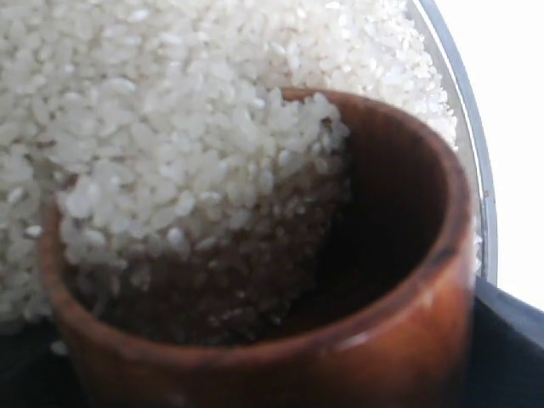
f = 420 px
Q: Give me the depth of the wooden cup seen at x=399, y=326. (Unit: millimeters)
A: 58 millimeters.
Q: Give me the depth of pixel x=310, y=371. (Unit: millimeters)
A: 55 millimeters.
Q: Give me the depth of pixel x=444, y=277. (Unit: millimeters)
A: 61 millimeters.
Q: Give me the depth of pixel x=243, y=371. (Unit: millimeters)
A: 54 millimeters.
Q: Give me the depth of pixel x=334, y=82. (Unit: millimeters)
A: 110 millimeters.
